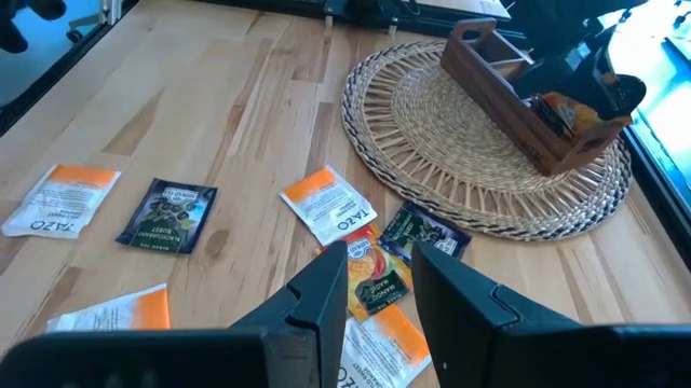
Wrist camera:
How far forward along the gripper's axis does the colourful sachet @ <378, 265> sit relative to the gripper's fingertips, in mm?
178 mm along the approach axis.
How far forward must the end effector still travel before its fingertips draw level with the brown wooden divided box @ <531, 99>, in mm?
Around 324 mm forward.
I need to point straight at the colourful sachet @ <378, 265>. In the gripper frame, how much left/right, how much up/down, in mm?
Move 13 mm right and 114 mm down.
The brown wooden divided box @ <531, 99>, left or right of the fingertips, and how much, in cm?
19.8 cm right, approximately.
